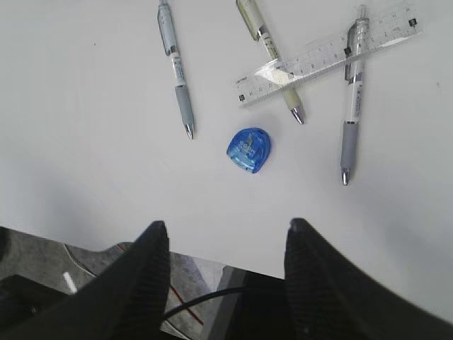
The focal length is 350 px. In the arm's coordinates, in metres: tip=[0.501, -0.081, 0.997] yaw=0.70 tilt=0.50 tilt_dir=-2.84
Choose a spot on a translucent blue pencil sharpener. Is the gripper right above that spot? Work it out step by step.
Translucent blue pencil sharpener: at (249, 148)
Spot straight below the gripper: (328, 133)
Offset right in the image: about -0.068 m
Offset up in the image: about -0.017 m
Image right, in the arm's axes = (cos(yaw), sin(yaw)) = (cos(0.70), sin(0.70)) = (0.765, 0.644)
Image up, in the arm's axes = (-sin(yaw), cos(yaw)) = (-0.644, 0.765)
Move = offset right * image right + offset up * image up = -0.068 * (0.765, 0.644) + (-0.017) * (-0.644, 0.765) = (-0.041, -0.057) m
Target = tip + move = (0.501, -0.081) + (-0.041, -0.057) = (0.460, -0.138) m
Length of the move = sqrt((-0.041)^2 + (-0.057)^2) = 0.070 m
Lined up (within 0.02 m)? 0.070 >= 0.02, so no
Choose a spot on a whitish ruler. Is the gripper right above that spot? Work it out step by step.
Whitish ruler: at (395, 25)
Spot straight below the gripper: (328, 133)
Offset right in the image: about 0.044 m
Offset up in the image: about 0.090 m
Image right, in the arm's axes = (cos(yaw), sin(yaw)) = (cos(0.70), sin(0.70)) = (0.765, 0.644)
Image up, in the arm's axes = (-sin(yaw), cos(yaw)) = (-0.644, 0.765)
Move = offset right * image right + offset up * image up = 0.044 * (0.765, 0.644) + 0.090 * (-0.644, 0.765) = (-0.024, 0.097) m
Target = tip + move = (0.501, -0.081) + (-0.024, 0.097) = (0.477, 0.016) m
Length of the move = sqrt((-0.024)^2 + 0.097^2) = 0.100 m
Lined up (within 0.02 m)? 0.100 >= 0.02, so no
